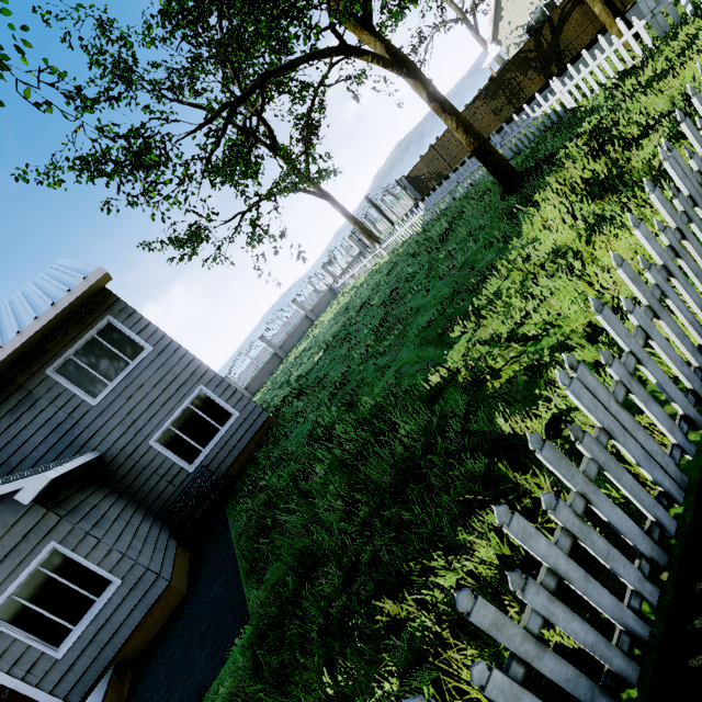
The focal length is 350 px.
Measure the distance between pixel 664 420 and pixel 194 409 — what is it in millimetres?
10189

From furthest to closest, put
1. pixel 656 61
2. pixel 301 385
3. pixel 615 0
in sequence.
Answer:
1. pixel 615 0
2. pixel 301 385
3. pixel 656 61

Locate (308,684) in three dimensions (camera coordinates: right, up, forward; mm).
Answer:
(-343, -2715, 2854)

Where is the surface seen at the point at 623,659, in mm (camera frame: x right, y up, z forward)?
(1265, -1433, 1629)

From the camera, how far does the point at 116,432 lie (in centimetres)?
916

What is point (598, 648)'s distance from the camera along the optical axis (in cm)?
158

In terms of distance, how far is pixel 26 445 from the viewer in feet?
27.7

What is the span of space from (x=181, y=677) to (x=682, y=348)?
6721 mm

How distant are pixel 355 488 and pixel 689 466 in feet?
10.3

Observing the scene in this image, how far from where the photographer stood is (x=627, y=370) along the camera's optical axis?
76.3 inches

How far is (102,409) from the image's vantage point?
9.10m

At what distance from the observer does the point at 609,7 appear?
347 inches

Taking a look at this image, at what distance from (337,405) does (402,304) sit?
318 cm

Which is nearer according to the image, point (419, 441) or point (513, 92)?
point (419, 441)

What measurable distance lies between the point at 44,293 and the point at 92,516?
6.94m

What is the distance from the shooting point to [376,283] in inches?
574

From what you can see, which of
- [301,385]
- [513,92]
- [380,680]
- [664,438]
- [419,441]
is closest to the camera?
[664,438]

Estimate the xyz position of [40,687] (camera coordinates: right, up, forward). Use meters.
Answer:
(-5.13, -5.54, 5.79)

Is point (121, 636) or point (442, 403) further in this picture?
point (121, 636)

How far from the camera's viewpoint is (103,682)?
234 inches

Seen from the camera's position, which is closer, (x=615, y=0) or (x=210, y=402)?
(x=210, y=402)

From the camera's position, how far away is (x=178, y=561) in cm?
774

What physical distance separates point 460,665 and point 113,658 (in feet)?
24.1
